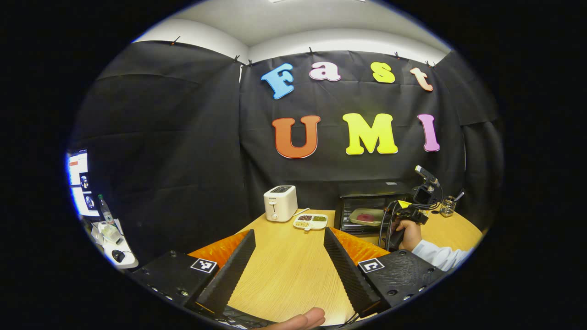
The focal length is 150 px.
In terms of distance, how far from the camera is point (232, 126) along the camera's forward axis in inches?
33.86

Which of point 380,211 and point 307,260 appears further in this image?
point 380,211

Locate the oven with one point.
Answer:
(371, 189)

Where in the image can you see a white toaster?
(280, 203)

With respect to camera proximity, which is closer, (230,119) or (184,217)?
(184,217)

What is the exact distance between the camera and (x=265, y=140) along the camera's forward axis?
932 mm

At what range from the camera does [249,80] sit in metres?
0.931

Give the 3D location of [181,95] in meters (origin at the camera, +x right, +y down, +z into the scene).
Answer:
(-0.589, -0.441, 0.521)

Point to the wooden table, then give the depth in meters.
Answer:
(285, 275), 0.308 meters

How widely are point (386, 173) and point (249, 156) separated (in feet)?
2.976

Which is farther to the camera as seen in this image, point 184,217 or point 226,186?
point 226,186

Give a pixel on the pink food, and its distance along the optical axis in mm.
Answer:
[366, 216], 517 mm

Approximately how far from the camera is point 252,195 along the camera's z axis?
0.987 metres

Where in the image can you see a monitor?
(77, 183)

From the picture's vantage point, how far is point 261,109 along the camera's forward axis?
0.928 m

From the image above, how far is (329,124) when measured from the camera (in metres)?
0.855

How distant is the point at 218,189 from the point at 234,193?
0.124 meters

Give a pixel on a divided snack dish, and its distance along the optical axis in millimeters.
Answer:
(311, 222), 620 millimeters

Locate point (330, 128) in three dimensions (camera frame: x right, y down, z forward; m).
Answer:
(0.236, -0.273, 0.849)

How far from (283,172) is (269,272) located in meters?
0.677

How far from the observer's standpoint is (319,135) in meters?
0.864

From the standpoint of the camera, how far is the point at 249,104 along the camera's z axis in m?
0.926

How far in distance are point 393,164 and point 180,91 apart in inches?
52.43
